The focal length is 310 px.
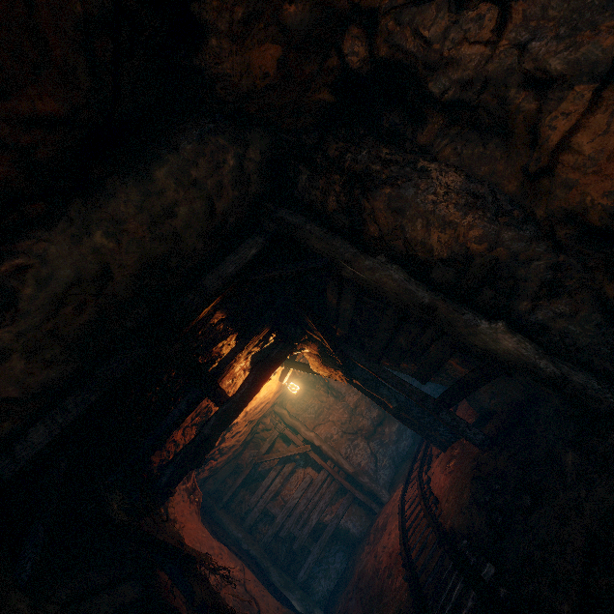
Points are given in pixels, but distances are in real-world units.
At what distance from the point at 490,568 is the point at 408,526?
10.6ft

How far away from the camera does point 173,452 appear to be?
19.6 feet

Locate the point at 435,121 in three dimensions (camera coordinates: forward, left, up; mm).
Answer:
(3464, -1439, 2077)

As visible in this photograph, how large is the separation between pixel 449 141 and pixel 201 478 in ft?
31.1

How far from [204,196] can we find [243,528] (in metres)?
9.86

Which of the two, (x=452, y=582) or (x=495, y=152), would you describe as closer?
(x=495, y=152)

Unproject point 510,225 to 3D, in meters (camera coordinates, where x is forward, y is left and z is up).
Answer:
(3.03, -1.99, 0.79)

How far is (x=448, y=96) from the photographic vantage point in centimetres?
310

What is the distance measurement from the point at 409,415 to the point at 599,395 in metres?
4.42

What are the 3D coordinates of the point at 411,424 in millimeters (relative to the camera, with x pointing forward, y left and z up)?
(6945, -2347, -2652)

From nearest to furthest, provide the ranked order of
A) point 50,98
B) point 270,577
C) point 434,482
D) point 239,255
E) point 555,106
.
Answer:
point 50,98
point 555,106
point 239,255
point 434,482
point 270,577

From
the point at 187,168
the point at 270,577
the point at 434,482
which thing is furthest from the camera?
the point at 270,577

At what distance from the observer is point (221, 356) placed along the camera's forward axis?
18.3ft

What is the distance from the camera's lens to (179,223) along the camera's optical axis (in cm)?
342

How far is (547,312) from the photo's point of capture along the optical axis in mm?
3066

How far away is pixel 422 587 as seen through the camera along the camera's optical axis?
405 centimetres

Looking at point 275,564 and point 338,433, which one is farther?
point 338,433

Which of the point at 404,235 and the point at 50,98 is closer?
the point at 50,98

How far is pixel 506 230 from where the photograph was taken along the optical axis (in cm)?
302

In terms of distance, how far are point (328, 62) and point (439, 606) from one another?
6078 mm

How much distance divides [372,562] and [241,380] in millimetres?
4682

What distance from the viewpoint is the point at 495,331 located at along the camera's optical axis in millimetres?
3012

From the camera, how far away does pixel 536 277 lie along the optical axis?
304cm
